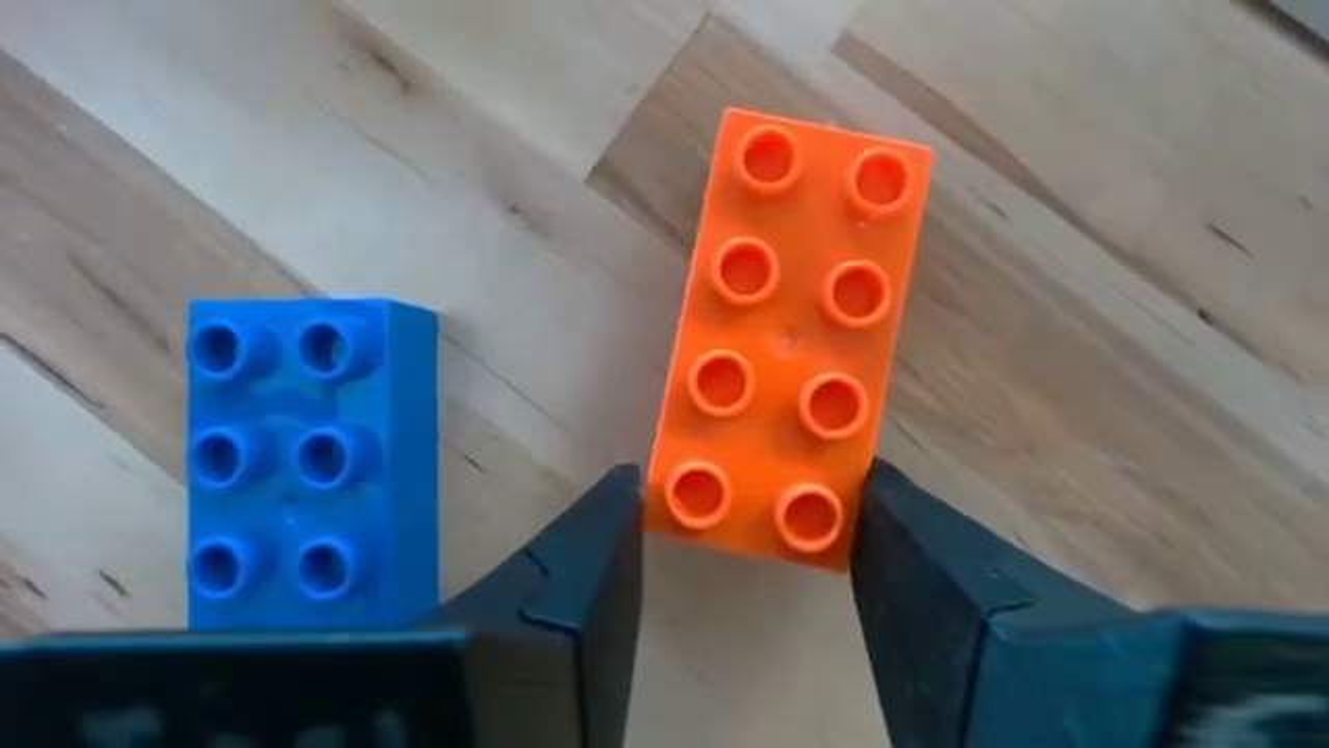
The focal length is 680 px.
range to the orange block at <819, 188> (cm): 9.4
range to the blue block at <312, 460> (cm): 10.0
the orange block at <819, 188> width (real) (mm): 30
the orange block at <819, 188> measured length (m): 0.061
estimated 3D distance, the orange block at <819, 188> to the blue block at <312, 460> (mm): 84
